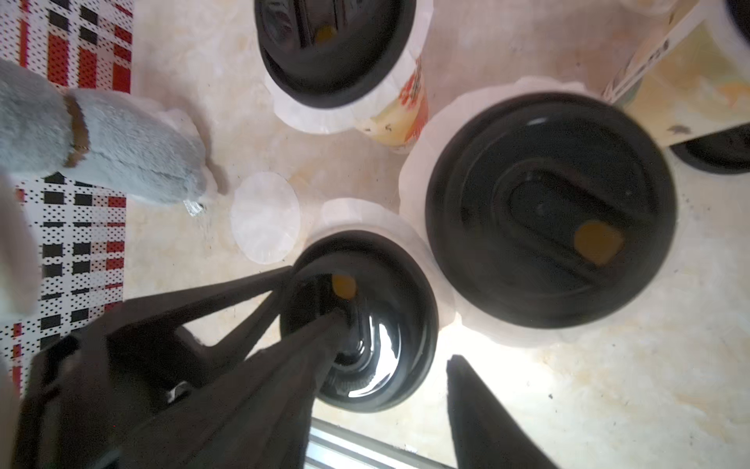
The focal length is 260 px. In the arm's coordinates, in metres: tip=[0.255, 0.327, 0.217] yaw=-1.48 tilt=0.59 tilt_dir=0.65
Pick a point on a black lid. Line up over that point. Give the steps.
Black lid: at (550, 210)
Where the gripper would land: (399, 350)
Offset right in the picture ≈ 0.059 m
Offset up in the picture ≈ 0.058 m
Picture right, in the arm's axes = (cos(yaw), sin(yaw)) = (cos(-1.48), sin(-1.48)) = (0.091, -0.996)
Picture up, in the arm's axes = (-sin(yaw), cos(yaw)) = (0.996, 0.091)
Move = offset right × picture right + offset up × picture up = 0.059 × (0.091, -0.996) + 0.058 × (0.996, 0.091) = (0.063, -0.053) m
Goal = tip + move = (0.255, 0.327) + (0.063, -0.053) = (0.318, 0.274) m
Length of the move = √(0.063² + (-0.053)²) = 0.082 m
Lined up already (within 0.02 m)? 0.082 ≥ 0.02, so no
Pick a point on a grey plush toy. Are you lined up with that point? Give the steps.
Grey plush toy: at (108, 137)
Where the gripper would land: (399, 350)
Offset right in the picture ≈ -0.364 m
Offset up in the picture ≈ 0.153 m
Picture right, in the arm's axes = (cos(yaw), sin(yaw)) = (cos(-1.48), sin(-1.48)) = (0.091, -0.996)
Picture up, in the arm's axes = (-sin(yaw), cos(yaw)) = (0.996, 0.091)
Move = offset right × picture right + offset up × picture up = -0.364 × (0.091, -0.996) + 0.153 × (0.996, 0.091) = (0.119, 0.376) m
Goal = tip + move = (0.255, 0.327) + (0.119, 0.376) = (0.374, 0.703) m
Length of the move = √(0.119² + 0.376²) = 0.394 m
Lined up (within 0.02 m)? 0.394 ≥ 0.02, so no
